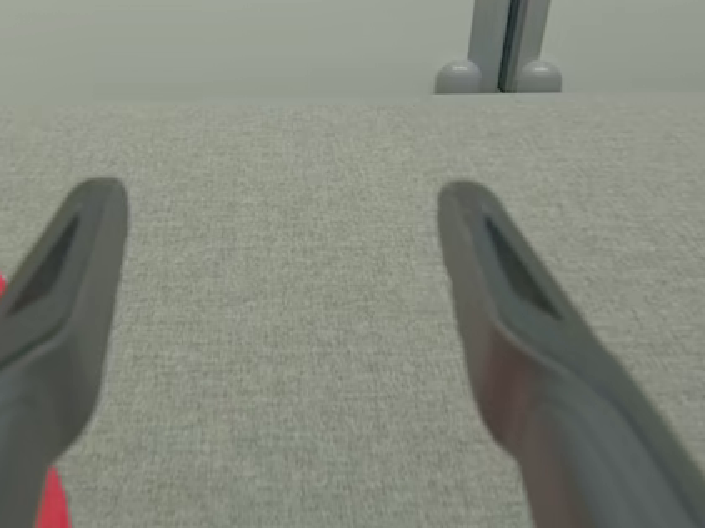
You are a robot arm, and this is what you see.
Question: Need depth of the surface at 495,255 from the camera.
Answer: 9.3 cm

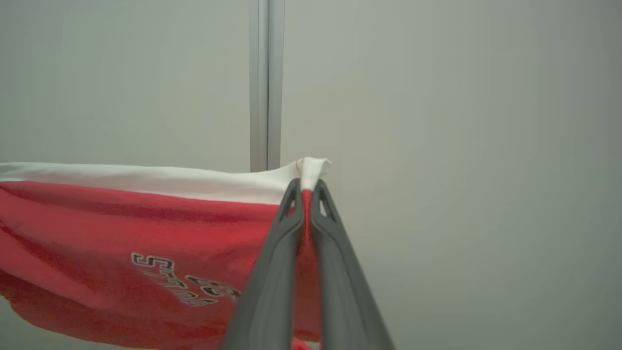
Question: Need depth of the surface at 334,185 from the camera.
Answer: 48.8 cm

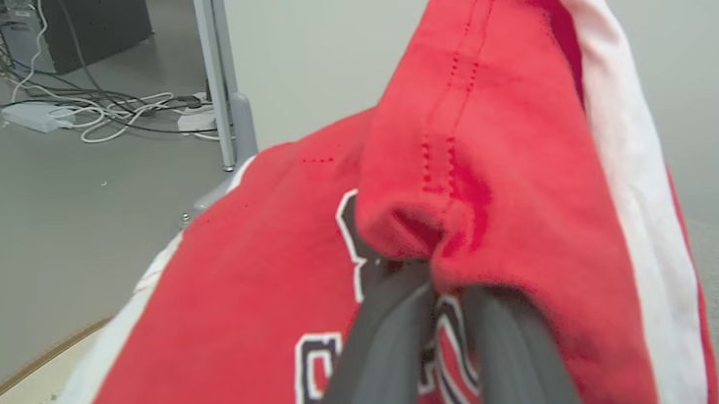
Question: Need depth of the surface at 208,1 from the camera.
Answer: 103.1 cm

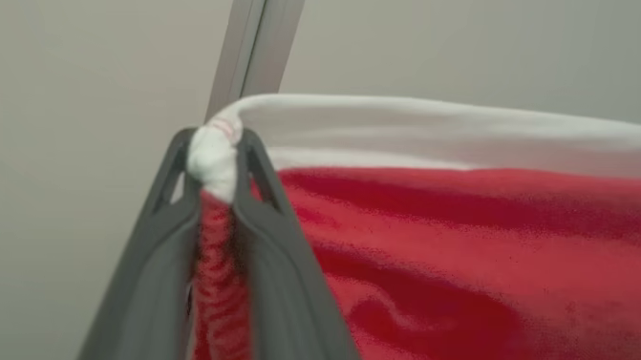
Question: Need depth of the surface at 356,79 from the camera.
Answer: 48.8 cm

